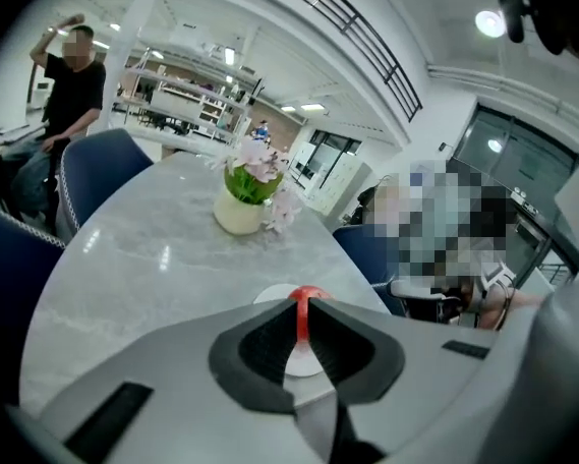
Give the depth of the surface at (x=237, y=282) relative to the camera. 25.5 centimeters
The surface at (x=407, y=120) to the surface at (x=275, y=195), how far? 417.8 centimeters
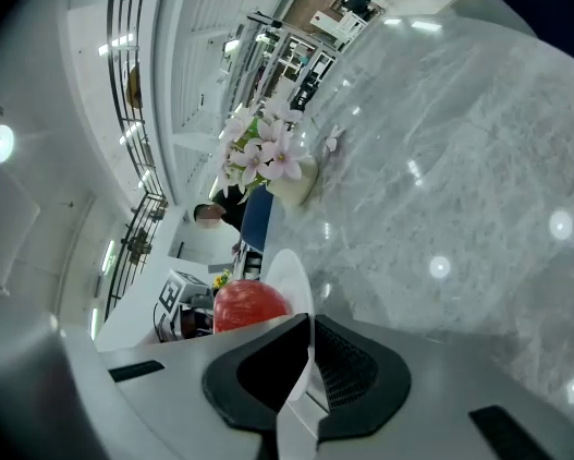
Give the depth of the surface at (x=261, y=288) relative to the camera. 15.1 centimeters
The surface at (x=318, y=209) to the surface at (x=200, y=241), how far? 584.6 centimeters
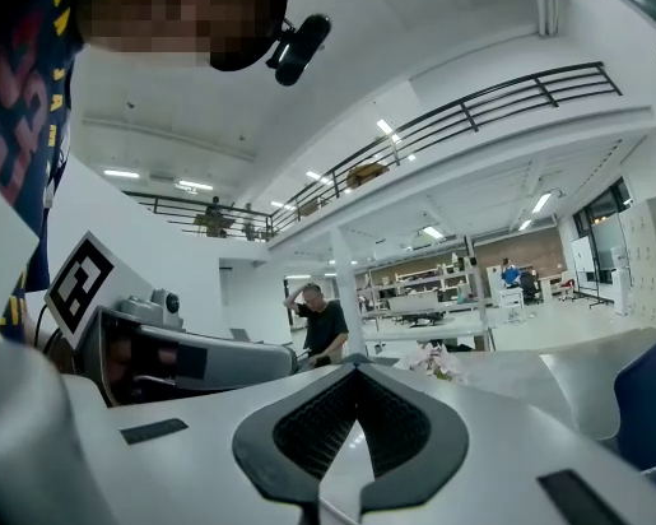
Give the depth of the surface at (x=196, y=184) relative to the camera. 643.1 centimeters
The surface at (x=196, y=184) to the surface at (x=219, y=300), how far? 607.1 centimeters
